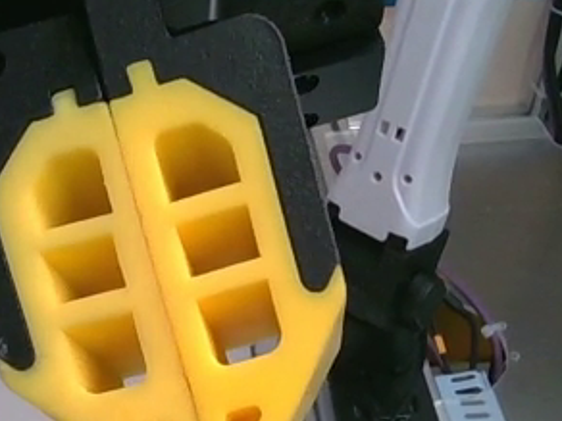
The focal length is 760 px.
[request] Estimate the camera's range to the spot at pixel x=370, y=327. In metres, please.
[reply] 0.513 m
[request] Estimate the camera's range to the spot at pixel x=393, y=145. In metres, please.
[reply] 0.446 m
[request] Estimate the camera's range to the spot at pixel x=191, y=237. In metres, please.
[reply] 0.107 m
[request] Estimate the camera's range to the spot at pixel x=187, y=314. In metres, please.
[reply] 0.104 m
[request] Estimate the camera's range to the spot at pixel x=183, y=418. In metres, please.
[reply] 0.104 m
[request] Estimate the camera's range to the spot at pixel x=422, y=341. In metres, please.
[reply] 0.558 m
